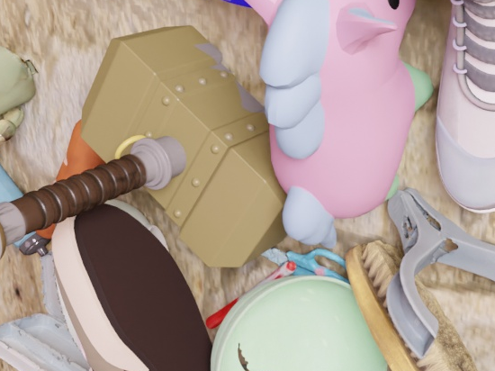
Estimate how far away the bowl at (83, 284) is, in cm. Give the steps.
Edge pixels: (122, 203), (122, 368)
Physical size ≈ 15.1 cm
Apparent size = 368 - 203 = 165 px
Focal length ≈ 830 px
Distance = focal length * physical size / apparent size = 830 * 15.1 / 165 = 76.0 cm
